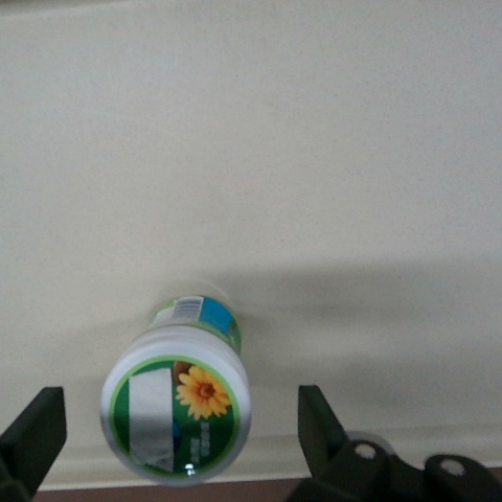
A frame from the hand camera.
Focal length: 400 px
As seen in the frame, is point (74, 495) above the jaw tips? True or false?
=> false
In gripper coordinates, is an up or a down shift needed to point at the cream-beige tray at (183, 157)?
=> up
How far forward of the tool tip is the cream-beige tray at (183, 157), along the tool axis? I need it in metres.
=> about 0.071 metres
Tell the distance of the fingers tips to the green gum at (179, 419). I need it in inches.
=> about 0.5 inches
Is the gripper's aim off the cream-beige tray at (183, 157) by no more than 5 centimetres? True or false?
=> false
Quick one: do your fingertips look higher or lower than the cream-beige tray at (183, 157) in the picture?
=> lower
